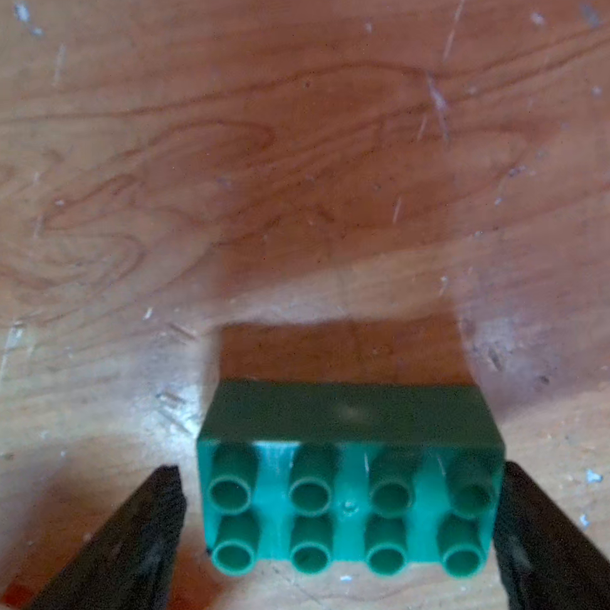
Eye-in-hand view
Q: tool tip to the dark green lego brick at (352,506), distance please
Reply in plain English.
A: Measured at the fingertips, my distance to the dark green lego brick at (352,506) is 5 millimetres.
